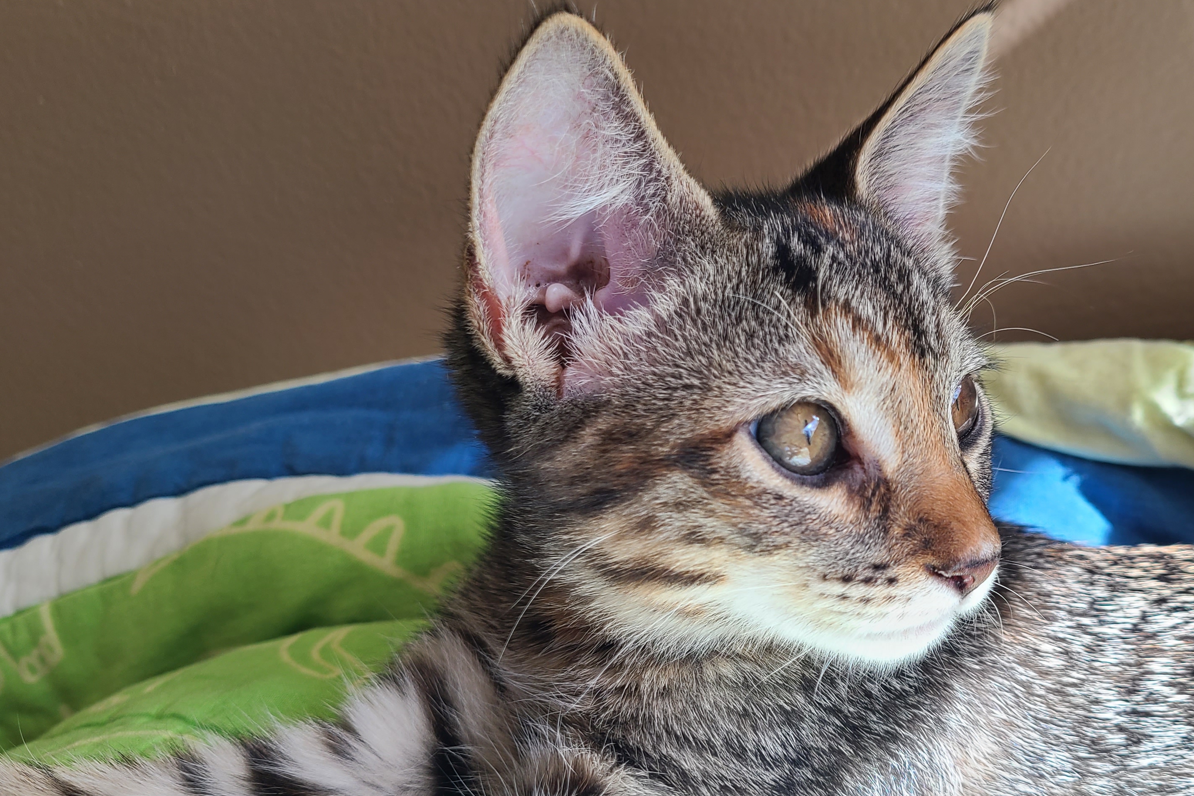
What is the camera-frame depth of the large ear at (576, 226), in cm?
24.5
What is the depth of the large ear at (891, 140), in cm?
27.7
